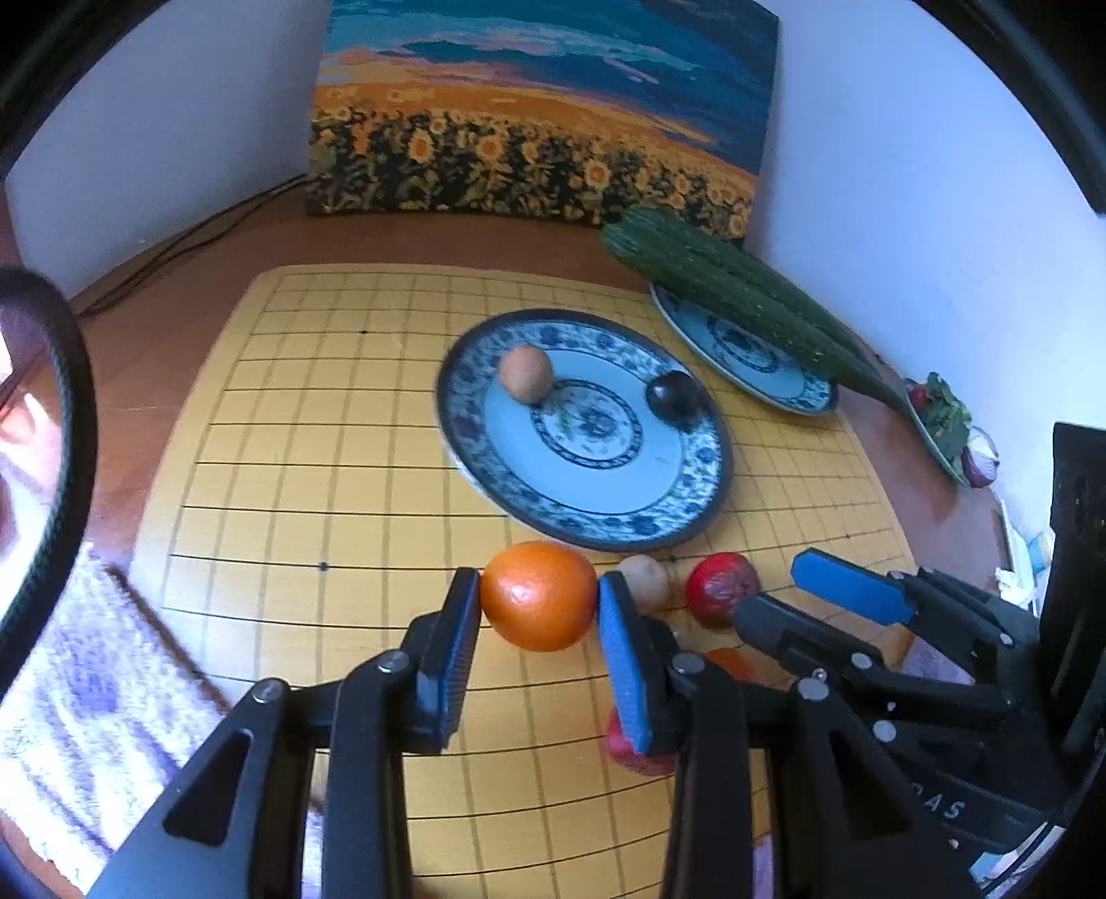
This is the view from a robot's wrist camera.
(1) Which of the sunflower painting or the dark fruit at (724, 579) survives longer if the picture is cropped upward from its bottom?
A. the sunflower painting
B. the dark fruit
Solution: A
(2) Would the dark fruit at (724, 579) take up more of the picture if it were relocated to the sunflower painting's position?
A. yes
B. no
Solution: B
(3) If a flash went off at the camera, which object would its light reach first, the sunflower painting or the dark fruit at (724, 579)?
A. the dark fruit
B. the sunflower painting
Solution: A
